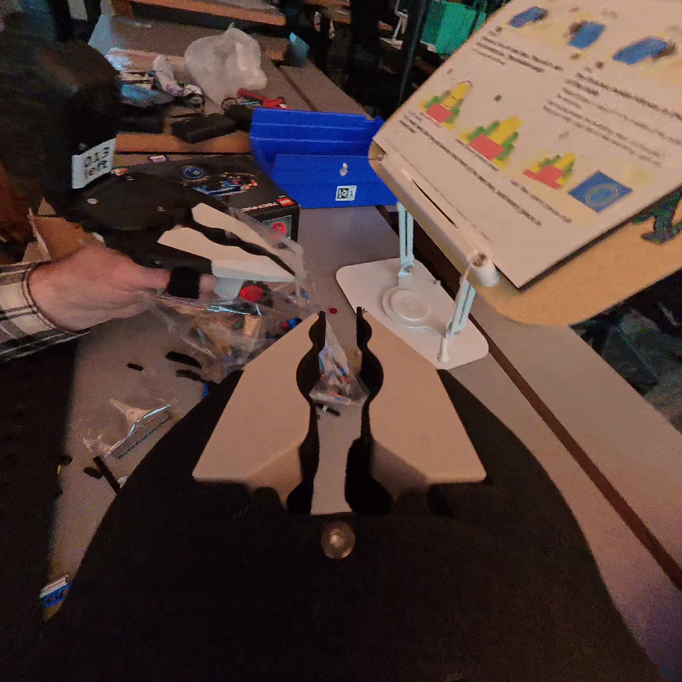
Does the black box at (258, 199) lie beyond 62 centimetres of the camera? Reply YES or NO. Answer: NO.
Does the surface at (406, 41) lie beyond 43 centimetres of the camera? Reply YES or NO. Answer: YES.
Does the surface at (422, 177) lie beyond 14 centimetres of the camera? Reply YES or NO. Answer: YES.
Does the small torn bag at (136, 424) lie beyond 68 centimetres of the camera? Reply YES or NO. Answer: NO.
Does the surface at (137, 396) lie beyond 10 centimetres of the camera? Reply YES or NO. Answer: YES.
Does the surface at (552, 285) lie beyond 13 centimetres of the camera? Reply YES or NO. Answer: YES.
